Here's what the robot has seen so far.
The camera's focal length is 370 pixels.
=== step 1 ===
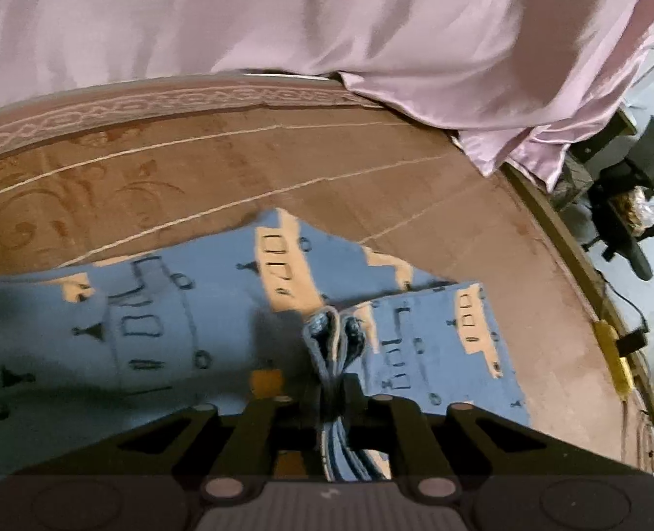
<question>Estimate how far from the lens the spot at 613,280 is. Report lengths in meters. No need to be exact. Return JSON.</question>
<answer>{"estimate_m": 1.63}</answer>
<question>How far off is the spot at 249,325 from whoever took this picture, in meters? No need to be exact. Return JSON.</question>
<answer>{"estimate_m": 0.17}</answer>
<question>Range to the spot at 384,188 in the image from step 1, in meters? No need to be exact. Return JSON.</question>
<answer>{"estimate_m": 0.34}</answer>
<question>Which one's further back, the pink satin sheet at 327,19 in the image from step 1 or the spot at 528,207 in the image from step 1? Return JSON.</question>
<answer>{"estimate": "spot at 528,207 in the image from step 1"}</answer>
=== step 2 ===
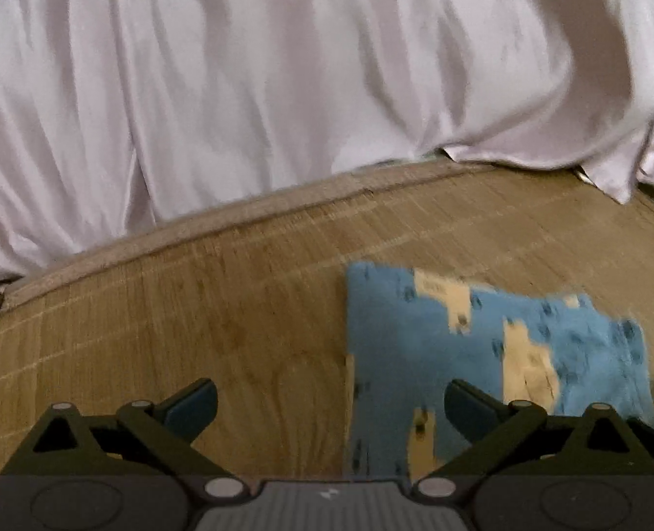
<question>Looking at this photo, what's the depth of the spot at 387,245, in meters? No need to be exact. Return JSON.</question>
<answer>{"estimate_m": 0.33}</answer>
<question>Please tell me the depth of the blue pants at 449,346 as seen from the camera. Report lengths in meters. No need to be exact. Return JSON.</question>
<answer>{"estimate_m": 0.19}</answer>
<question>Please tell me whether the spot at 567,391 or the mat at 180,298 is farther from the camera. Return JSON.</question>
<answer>{"estimate": "mat at 180,298"}</answer>
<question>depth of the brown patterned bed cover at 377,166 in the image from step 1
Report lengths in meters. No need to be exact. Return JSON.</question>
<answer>{"estimate_m": 0.36}</answer>
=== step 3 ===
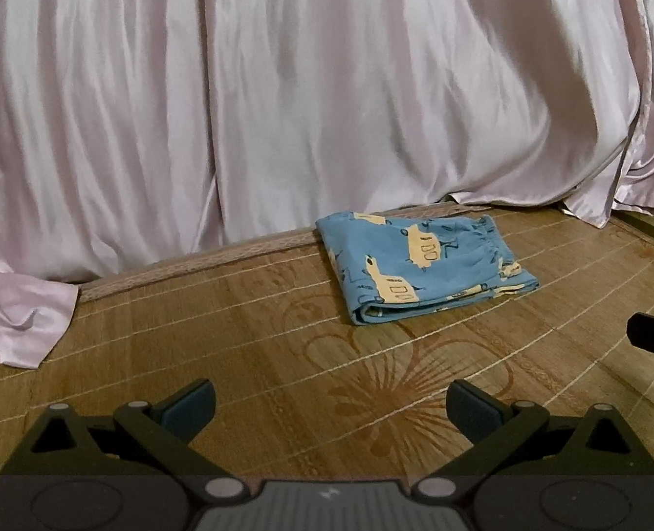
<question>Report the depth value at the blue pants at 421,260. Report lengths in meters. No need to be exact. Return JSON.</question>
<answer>{"estimate_m": 0.38}</answer>
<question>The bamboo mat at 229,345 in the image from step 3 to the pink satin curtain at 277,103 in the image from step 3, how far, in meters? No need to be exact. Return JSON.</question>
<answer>{"estimate_m": 0.31}</answer>
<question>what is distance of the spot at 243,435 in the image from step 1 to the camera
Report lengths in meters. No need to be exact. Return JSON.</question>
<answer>{"estimate_m": 0.08}</answer>
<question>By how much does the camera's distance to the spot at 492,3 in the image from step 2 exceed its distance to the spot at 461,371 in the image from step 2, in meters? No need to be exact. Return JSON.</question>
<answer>{"estimate_m": 0.15}</answer>
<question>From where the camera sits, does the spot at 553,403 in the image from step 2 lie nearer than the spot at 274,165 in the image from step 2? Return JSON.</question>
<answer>{"estimate": true}</answer>
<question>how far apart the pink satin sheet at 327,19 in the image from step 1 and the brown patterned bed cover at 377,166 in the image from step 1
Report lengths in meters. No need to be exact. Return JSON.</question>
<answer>{"estimate_m": 0.17}</answer>
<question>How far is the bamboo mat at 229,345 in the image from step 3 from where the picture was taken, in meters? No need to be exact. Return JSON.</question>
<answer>{"estimate_m": 0.30}</answer>
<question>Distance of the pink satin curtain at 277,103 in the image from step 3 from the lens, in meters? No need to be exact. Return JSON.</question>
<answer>{"estimate_m": 0.43}</answer>
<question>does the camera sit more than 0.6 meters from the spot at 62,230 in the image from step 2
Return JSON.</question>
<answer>{"estimate": false}</answer>
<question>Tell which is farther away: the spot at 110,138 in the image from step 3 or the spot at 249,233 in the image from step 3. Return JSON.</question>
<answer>{"estimate": "spot at 249,233 in the image from step 3"}</answer>
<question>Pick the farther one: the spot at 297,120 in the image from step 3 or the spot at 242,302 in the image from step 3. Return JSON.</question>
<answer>{"estimate": "spot at 297,120 in the image from step 3"}</answer>
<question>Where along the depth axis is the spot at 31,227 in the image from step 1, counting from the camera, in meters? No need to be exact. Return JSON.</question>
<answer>{"estimate_m": 0.14}</answer>
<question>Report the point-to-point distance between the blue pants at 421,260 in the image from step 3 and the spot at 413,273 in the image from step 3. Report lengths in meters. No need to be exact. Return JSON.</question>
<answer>{"estimate_m": 0.03}</answer>
